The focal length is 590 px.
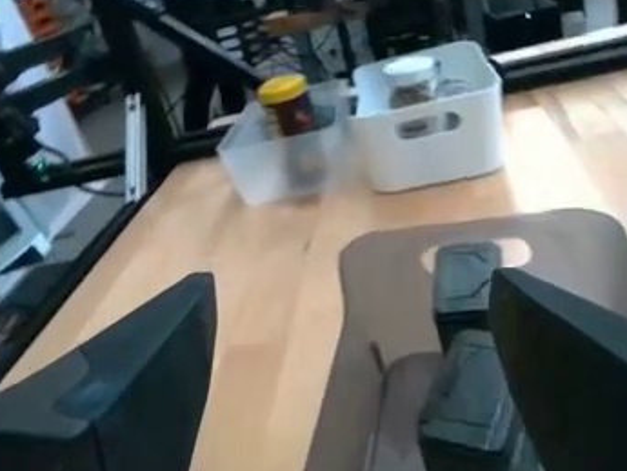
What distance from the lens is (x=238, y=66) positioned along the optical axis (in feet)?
2.454

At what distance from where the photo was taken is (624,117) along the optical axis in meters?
0.570

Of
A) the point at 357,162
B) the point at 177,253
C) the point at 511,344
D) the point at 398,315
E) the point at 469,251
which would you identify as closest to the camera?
the point at 511,344

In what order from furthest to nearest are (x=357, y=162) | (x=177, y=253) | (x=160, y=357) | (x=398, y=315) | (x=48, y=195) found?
1. (x=48, y=195)
2. (x=357, y=162)
3. (x=177, y=253)
4. (x=398, y=315)
5. (x=160, y=357)

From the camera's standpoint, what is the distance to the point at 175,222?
0.633 metres

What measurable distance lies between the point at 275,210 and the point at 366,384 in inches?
11.82

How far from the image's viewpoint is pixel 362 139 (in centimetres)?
52.8

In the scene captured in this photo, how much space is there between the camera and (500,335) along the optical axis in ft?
0.332

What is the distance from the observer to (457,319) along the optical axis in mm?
247

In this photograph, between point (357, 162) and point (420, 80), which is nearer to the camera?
point (420, 80)

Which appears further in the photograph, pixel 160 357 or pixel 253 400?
pixel 253 400

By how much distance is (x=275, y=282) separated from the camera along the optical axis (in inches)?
18.59

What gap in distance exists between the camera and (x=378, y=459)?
30.1cm

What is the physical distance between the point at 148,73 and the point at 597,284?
0.626 m

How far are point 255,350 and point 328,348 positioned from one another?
52 millimetres

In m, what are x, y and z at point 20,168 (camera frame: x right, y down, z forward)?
(-0.431, -0.099, 0.843)

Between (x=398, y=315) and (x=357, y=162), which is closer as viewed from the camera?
(x=398, y=315)

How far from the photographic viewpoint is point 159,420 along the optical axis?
75 mm

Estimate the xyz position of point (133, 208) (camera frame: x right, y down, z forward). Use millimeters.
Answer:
(-219, -33, 706)

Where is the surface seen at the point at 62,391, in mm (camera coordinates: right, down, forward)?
(-27, 17, 63)

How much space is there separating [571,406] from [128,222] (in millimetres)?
653

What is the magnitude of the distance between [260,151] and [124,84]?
0.953 feet

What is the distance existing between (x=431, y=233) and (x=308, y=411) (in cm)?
12.4
